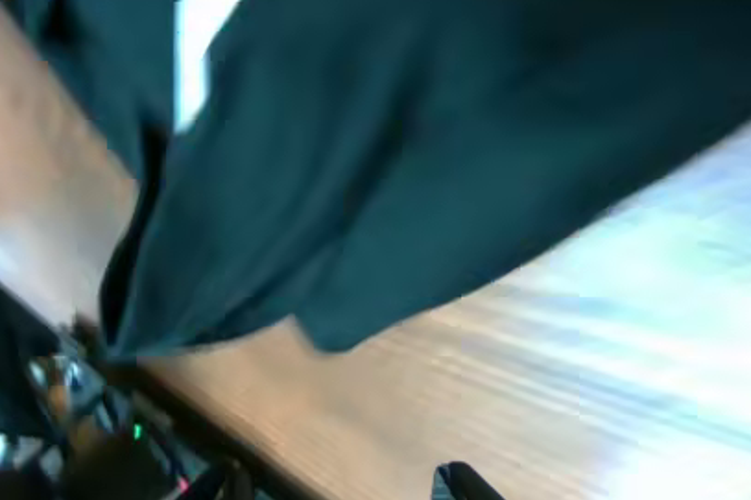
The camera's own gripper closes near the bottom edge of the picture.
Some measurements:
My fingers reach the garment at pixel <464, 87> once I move 31 millimeters right, 51 millimeters up and 83 millimeters forward.
